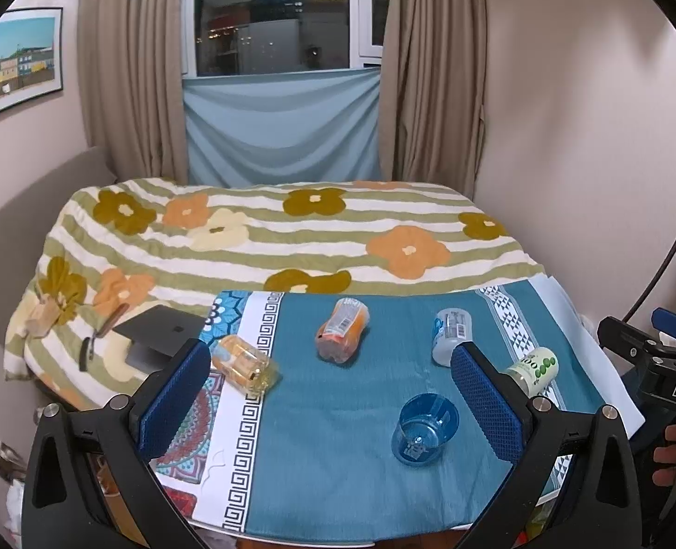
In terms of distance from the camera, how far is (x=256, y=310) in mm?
487

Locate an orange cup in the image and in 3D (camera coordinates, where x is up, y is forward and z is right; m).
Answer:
[342,328], at (-0.074, 0.388, 0.006)

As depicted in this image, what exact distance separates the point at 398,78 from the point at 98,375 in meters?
1.692

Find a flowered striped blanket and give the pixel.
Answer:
[288,236]

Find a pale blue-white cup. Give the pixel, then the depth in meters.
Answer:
[450, 335], 0.375 meters

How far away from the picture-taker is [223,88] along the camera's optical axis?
3.925ft

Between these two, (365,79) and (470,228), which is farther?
(365,79)

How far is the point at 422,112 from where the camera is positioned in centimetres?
125.7

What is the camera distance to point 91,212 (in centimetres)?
81.8

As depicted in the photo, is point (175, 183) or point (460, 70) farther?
point (175, 183)

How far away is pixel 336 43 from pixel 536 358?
161.3 centimetres

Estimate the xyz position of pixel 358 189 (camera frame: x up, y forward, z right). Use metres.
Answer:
(0.385, 1.260, 0.095)

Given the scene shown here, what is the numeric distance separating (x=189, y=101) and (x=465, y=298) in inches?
62.60

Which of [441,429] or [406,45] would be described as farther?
[406,45]

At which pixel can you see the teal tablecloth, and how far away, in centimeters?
(326,420), 33.9 centimeters

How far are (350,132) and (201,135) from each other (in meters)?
0.846

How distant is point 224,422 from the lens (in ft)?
1.070

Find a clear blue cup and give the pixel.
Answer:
(424, 427)

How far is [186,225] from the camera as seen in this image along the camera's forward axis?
3.485 feet

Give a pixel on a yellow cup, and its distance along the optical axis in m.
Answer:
(243, 364), 0.340 m

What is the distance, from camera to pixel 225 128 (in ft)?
4.406

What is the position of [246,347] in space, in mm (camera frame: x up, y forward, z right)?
(-99, 363, -122)

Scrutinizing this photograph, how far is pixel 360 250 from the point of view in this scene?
942 mm
